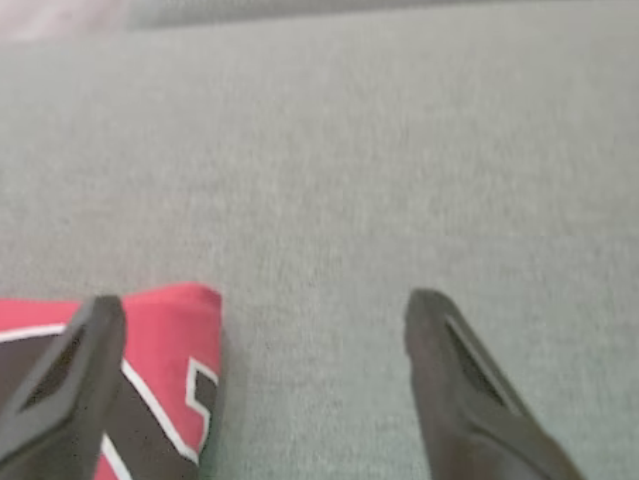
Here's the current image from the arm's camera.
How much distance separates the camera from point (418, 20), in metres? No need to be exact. 0.38 metres.
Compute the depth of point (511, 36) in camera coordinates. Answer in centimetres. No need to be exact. The camera is 35 centimetres from point (511, 36).
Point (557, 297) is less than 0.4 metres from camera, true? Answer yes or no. Yes.
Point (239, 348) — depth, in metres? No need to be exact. Around 0.21 metres.
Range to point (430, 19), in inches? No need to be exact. 15 inches, roughly.
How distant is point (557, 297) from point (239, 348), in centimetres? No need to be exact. approx 10 centimetres
